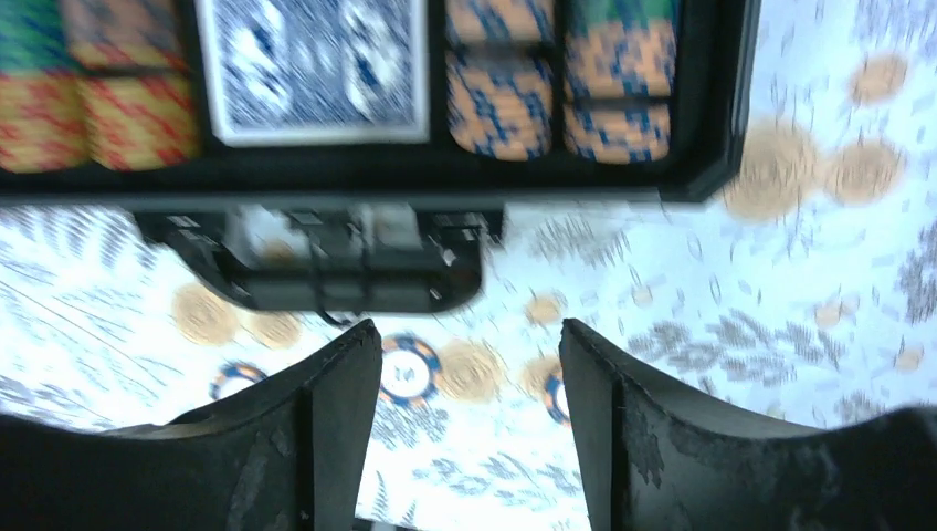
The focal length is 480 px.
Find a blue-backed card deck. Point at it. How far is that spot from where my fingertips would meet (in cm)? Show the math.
Where the fingertips would meet: at (470, 329), depth ≈ 14.9 cm
Blue-backed card deck: at (317, 80), depth ≈ 19.1 cm
Forward = object depth - fingertip depth = 19.1 - 14.9 = 4.2 cm
Right of the fingertips ≈ -6.2 cm
Down from the fingertips ≈ -9.5 cm
Straight-line distance = √(forward² + right² + down²) = √(4.2² + (-6.2)² + (-9.5)²) = 12.1 cm
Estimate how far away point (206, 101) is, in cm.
19.8
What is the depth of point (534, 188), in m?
0.18
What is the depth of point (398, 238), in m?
0.23
